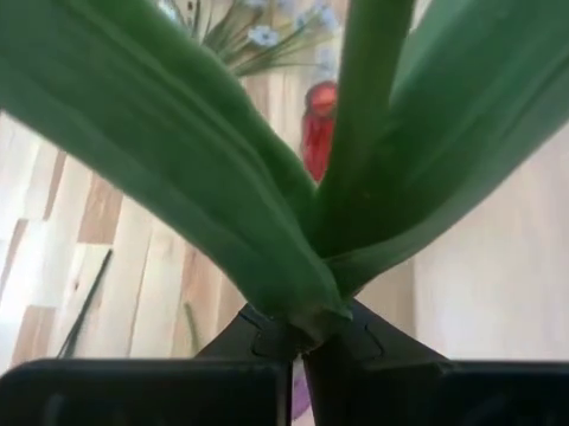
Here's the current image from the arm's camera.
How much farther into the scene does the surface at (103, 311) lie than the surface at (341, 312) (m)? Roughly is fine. approximately 0.32 m
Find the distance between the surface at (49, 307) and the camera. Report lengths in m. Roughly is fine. approximately 0.40 m
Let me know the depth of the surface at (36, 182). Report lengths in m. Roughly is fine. approximately 0.46 m
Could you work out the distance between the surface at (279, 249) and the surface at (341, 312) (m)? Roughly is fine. approximately 0.02 m
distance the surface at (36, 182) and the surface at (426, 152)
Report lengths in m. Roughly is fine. approximately 0.50 m
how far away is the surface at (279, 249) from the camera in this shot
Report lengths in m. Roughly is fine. approximately 0.08 m
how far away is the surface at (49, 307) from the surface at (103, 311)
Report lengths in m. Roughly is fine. approximately 0.07 m
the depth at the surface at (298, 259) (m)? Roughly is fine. approximately 0.08 m
